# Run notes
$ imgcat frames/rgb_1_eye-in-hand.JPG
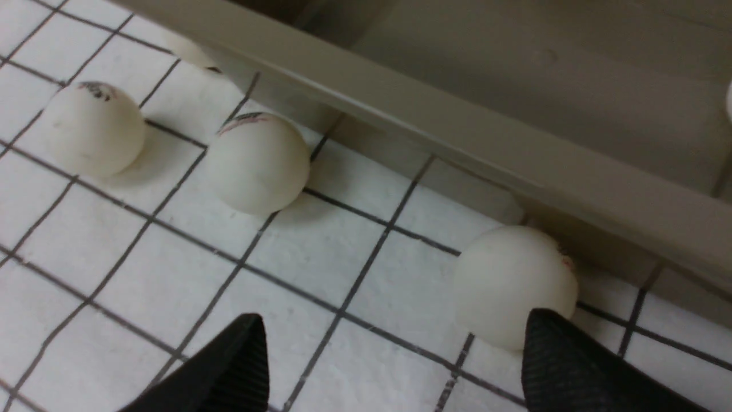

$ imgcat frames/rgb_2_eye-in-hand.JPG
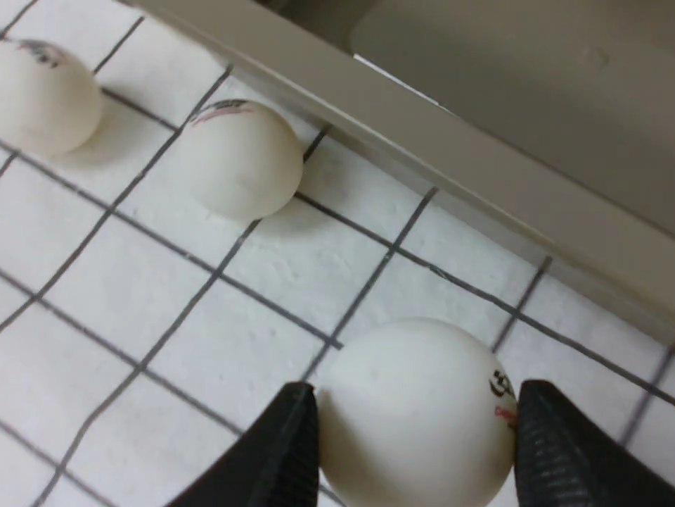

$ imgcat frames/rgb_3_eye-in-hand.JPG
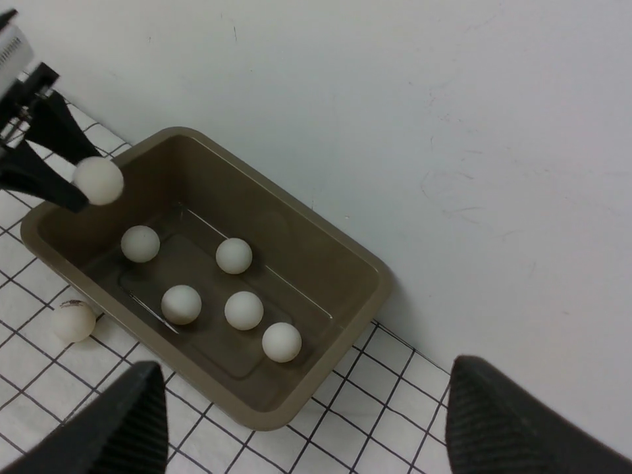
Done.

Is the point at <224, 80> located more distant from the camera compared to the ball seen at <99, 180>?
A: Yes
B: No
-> A
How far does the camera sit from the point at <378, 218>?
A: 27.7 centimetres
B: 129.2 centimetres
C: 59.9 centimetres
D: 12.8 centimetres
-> C
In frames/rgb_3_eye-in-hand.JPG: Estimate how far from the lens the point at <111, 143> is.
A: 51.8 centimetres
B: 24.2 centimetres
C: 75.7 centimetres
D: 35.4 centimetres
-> C
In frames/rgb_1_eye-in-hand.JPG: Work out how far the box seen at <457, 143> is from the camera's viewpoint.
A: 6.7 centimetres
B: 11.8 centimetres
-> B
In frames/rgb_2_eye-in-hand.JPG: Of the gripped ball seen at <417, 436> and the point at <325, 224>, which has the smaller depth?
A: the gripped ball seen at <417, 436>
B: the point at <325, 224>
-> A
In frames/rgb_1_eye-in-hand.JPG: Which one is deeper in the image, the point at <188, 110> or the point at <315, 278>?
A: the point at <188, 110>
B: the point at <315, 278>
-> A
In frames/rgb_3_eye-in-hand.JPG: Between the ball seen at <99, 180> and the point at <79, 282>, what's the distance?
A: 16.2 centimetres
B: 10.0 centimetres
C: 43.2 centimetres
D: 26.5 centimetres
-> B
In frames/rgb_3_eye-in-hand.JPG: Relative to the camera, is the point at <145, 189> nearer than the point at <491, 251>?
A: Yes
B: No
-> B
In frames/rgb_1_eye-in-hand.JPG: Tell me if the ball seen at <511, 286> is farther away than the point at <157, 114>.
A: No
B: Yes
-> A
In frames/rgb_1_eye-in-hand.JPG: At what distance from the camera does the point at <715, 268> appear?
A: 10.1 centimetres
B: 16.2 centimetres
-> A
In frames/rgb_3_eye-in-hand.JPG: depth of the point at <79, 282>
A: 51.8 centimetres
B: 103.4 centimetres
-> A
